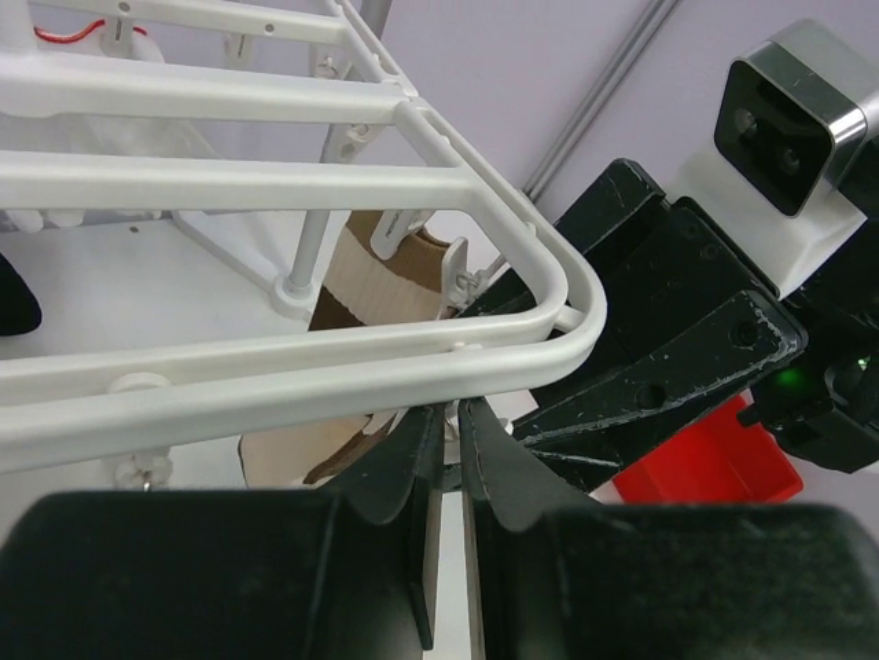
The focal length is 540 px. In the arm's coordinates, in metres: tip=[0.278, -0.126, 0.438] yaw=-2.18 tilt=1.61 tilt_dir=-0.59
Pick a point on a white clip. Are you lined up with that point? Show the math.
White clip: at (398, 223)
Spot straight below the gripper: (449, 399)
Gap right in the picture ≈ -0.016 m
Gap up in the picture ≈ 0.094 m
Picture right, in the arm's axes = (cos(yaw), sin(yaw)) = (cos(-2.18), sin(-2.18)) = (-0.572, -0.820)
Picture up, in the arm's axes = (-sin(yaw), cos(yaw)) = (0.820, -0.572)
Move = gap right × picture right + gap up × picture up = -0.016 × (-0.572, -0.820) + 0.094 × (0.820, -0.572) = (0.086, -0.041) m
New position = tip + move = (0.278, -0.126) + (0.086, -0.041) = (0.364, -0.167) m
Distance to move = √(0.086² + (-0.041)²) = 0.095 m
Lined up (within 0.02 m)? 0.095 ≥ 0.02, so no
